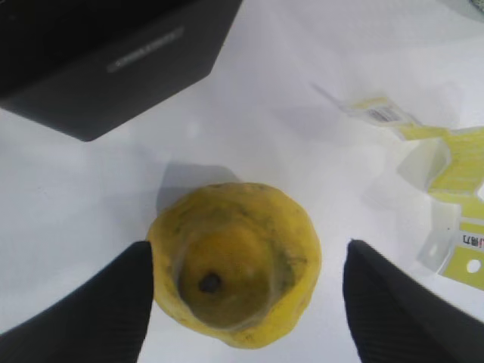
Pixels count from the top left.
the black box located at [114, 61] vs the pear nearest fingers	the pear
